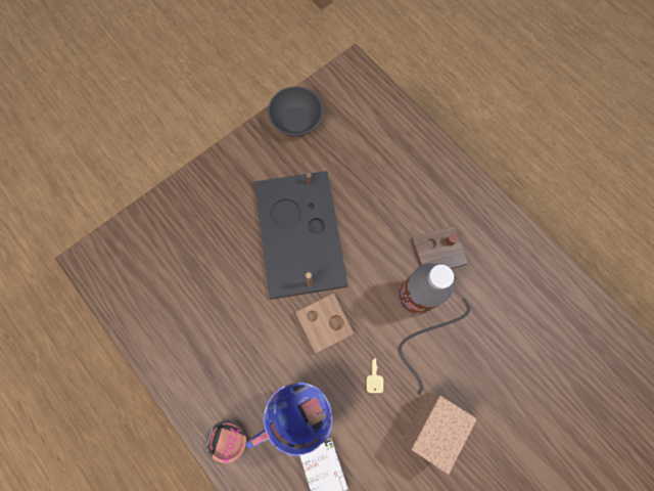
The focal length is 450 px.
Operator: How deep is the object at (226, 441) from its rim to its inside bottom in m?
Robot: 0.009
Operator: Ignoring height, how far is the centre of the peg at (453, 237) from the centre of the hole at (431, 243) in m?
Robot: 0.032
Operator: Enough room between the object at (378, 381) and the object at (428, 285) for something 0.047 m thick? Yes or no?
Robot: yes
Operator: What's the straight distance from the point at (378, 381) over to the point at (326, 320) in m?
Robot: 0.124
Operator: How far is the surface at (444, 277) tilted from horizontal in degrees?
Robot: 0
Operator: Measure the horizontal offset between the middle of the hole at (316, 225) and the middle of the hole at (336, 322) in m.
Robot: 0.166
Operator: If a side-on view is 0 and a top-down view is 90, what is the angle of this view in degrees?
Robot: 75
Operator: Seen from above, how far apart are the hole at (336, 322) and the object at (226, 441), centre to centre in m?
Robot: 0.240
